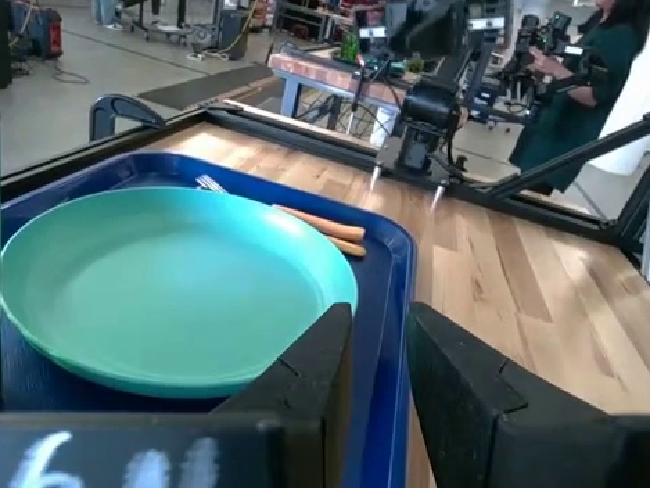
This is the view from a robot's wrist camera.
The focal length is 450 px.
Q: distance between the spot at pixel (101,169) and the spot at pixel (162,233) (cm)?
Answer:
Just about 13.0 centimeters.
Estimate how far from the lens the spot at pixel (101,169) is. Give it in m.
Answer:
It's about 0.487 meters away.
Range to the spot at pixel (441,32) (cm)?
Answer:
Close to 48.8 centimeters.
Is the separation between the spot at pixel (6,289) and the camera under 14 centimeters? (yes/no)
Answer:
no
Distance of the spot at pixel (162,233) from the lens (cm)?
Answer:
Close to 42.1 centimeters.
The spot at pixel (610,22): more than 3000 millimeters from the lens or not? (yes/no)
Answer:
no
